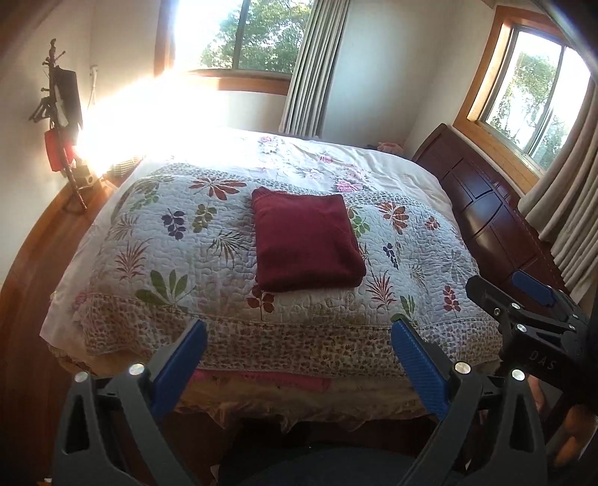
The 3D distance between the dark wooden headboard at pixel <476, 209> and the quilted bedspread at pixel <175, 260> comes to 150.1 centimetres.
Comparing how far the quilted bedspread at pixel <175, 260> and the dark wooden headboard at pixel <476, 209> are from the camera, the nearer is the quilted bedspread.
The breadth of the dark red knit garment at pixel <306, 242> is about 22.8 centimetres.
